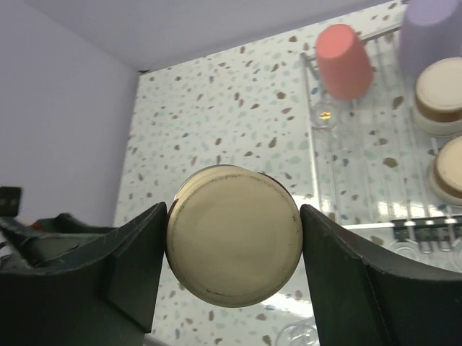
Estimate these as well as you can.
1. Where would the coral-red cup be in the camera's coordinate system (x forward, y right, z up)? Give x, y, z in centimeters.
[38.7, 14.7, 15.5]
